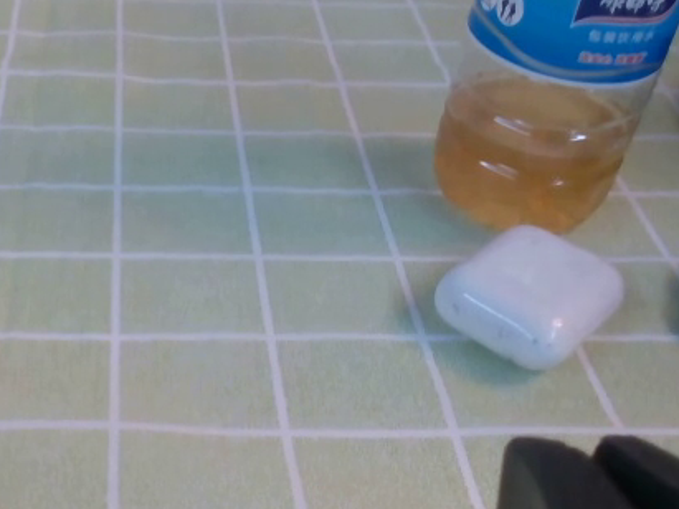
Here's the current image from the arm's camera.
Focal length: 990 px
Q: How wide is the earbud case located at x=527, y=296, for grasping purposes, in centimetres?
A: 4.1cm, roughly.
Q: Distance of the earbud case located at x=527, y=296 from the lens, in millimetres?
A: 292mm or so.
